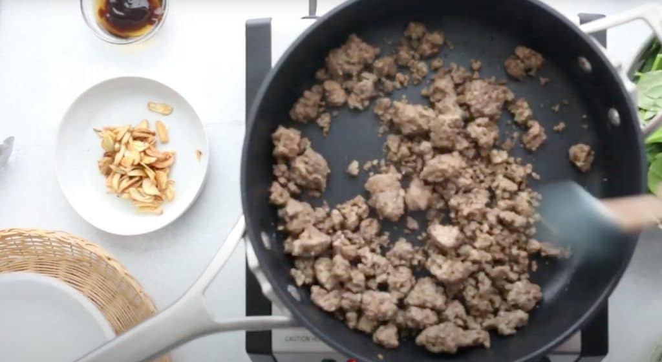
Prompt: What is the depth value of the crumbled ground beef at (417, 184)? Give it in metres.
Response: 0.81 metres.

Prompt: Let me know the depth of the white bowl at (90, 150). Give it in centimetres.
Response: 88 centimetres.

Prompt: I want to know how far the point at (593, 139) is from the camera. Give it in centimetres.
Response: 82 centimetres.

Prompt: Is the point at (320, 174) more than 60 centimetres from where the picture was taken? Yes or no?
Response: Yes.

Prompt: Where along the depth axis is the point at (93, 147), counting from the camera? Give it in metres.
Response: 0.88 metres.

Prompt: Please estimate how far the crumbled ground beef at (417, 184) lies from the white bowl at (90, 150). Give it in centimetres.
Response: 28 centimetres.

